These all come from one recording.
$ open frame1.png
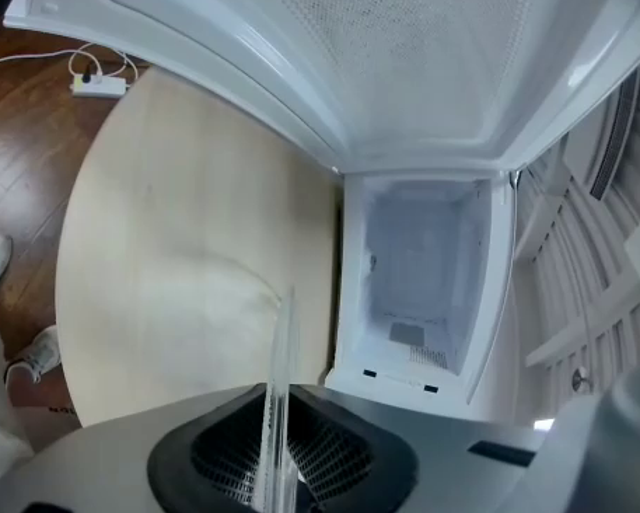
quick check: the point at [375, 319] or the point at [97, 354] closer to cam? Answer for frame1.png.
The point at [97, 354]
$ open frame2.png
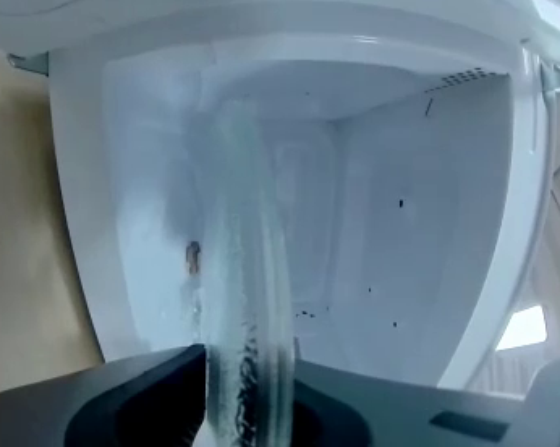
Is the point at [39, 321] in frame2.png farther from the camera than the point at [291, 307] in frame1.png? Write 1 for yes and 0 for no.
0
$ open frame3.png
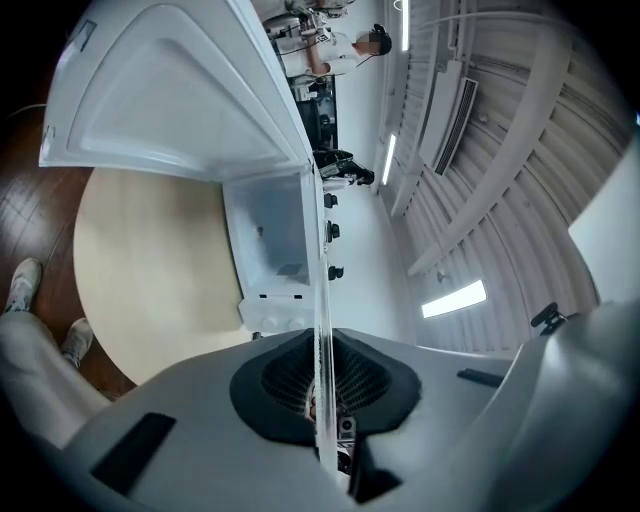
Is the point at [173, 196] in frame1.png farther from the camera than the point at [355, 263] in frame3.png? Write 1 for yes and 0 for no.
0
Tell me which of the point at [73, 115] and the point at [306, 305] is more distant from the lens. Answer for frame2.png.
The point at [306, 305]
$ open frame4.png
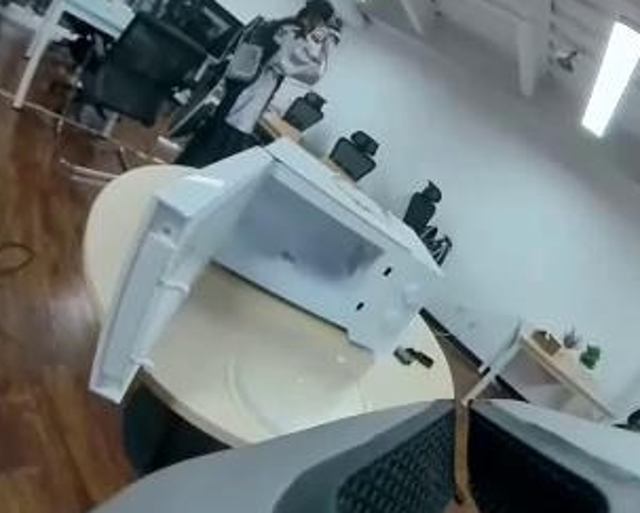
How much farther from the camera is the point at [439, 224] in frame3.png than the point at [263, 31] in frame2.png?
2.274m
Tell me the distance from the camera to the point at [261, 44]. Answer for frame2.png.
Around 0.085m
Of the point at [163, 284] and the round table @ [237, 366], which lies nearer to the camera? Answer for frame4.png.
The point at [163, 284]
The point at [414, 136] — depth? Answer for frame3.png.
Around 2.450m
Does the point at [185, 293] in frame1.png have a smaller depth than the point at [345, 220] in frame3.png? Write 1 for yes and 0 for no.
1
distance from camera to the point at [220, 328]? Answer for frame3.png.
Around 0.332m
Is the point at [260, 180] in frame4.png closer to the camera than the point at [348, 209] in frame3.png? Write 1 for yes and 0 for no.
1
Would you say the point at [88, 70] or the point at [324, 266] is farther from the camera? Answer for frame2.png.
The point at [324, 266]
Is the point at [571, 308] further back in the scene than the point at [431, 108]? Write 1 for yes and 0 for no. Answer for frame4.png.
0
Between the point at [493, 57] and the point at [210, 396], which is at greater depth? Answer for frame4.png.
The point at [493, 57]
